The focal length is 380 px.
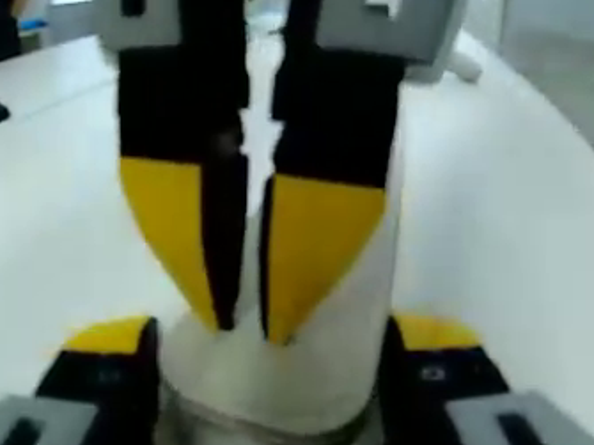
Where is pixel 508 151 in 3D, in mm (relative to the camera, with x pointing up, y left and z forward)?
(50, -174, 266)

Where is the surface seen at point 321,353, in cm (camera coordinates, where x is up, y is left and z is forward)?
(-3.5, -0.7, 9.5)

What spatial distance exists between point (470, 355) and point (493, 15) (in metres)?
2.466

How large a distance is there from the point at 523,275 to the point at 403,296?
63 millimetres

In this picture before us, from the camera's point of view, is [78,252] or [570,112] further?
[570,112]

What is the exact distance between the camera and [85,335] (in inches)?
3.44

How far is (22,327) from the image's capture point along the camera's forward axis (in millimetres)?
115

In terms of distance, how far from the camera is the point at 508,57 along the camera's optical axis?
74.31 inches

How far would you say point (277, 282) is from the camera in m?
0.077

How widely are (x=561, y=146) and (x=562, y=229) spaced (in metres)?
0.154

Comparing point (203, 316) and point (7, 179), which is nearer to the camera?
point (203, 316)

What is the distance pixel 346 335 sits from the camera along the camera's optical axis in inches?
3.95

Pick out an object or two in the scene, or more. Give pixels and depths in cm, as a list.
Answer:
- white case (263,405): 8.3 cm

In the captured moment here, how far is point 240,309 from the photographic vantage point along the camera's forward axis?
4.16 inches

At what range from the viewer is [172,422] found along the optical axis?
97mm

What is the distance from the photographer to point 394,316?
0.354ft

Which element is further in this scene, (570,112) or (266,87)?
(570,112)

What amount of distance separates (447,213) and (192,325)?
149 mm
